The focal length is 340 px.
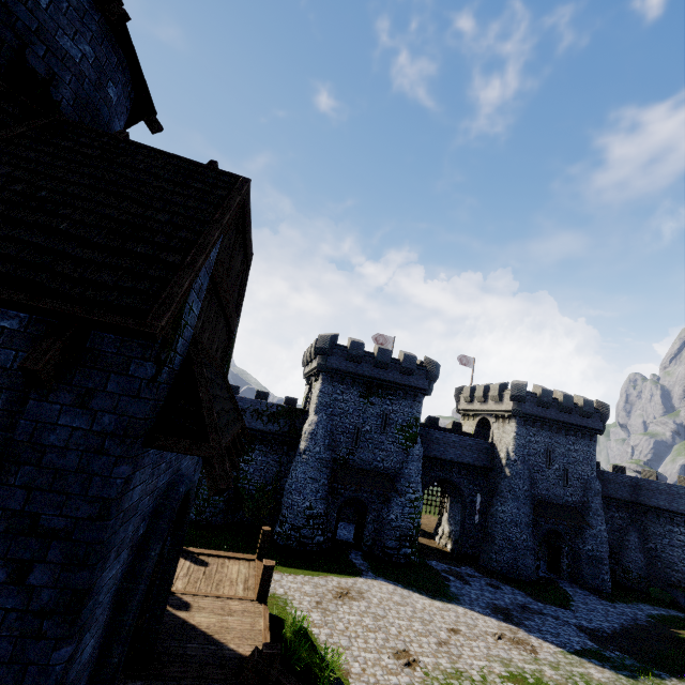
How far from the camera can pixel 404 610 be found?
63.5 feet

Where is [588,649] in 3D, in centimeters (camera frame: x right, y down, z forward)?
(1377, 1719, 1920)

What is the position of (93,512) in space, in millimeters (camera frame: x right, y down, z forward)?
(-2251, 1534, 3098)

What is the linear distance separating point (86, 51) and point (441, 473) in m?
36.7

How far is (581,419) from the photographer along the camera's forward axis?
35.0 meters

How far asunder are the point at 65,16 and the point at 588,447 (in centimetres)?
4493

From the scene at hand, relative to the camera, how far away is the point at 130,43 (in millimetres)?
6789

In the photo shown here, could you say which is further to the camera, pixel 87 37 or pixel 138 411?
pixel 87 37

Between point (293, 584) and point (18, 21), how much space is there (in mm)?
23865

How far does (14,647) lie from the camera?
2.81 m

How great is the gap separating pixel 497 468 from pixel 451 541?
8.77m

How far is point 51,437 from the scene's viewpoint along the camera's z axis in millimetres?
3125

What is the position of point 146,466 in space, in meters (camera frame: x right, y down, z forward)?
(-2.21, 1.39, 3.86)

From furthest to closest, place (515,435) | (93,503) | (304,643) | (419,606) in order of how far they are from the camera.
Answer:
(515,435), (419,606), (304,643), (93,503)

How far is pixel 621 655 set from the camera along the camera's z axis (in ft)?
64.0

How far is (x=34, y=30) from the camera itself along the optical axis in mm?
5395

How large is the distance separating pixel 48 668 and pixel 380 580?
81.5ft

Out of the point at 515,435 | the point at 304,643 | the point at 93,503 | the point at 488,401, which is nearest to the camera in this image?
the point at 93,503

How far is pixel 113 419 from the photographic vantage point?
3.27 meters

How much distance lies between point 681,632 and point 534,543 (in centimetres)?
998

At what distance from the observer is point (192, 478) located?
6.33 meters

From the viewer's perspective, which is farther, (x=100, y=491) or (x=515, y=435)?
(x=515, y=435)

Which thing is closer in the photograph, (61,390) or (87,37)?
(61,390)
